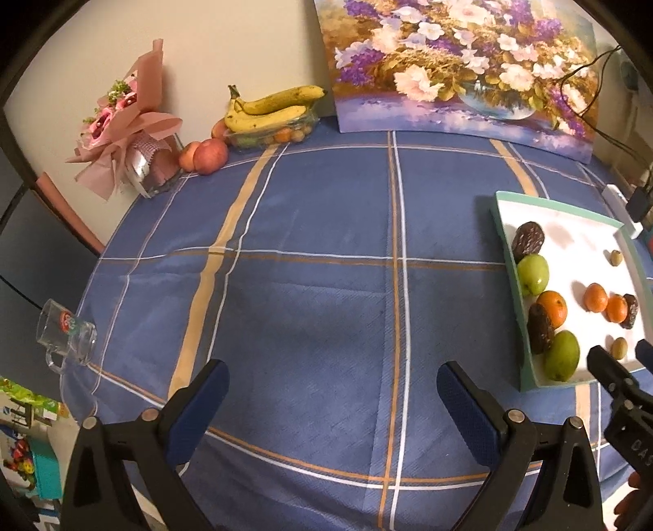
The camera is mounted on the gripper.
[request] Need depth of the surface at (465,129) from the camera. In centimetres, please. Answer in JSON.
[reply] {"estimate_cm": 34.9}
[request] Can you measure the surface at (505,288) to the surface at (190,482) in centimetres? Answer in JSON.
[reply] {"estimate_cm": 38.6}
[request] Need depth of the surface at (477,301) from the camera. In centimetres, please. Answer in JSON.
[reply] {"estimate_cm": 21.6}
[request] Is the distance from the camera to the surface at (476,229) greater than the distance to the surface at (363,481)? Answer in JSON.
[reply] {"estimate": true}
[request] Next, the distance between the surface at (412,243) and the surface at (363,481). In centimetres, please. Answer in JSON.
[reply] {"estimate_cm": 24.0}
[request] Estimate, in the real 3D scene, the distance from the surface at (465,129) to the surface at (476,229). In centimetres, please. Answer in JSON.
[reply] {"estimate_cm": 25.7}
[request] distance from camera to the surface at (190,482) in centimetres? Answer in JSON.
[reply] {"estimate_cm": 16.8}
